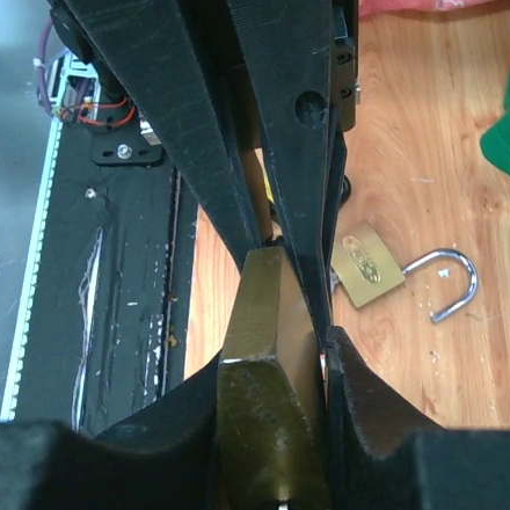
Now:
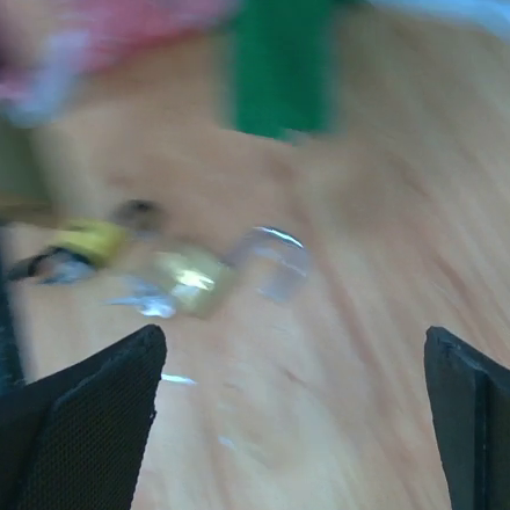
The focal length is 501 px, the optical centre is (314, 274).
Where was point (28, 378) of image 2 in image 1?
[182, 302]
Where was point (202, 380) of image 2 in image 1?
hidden
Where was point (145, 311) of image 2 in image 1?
hidden
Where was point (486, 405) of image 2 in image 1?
on the gripper
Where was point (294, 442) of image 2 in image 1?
hidden
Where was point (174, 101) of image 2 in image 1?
[400, 80]
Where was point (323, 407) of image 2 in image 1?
hidden
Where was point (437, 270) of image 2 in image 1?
out of view
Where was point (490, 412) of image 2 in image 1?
on the gripper
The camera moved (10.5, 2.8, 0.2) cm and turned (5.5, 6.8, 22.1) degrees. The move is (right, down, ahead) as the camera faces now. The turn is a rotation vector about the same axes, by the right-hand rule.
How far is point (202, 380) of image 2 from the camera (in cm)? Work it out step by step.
Same point in image 1: hidden, so can't triangulate
Depth: about 41.0 cm
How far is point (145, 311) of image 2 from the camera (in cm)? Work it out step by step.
Same point in image 1: hidden, so can't triangulate
Depth: about 43.5 cm
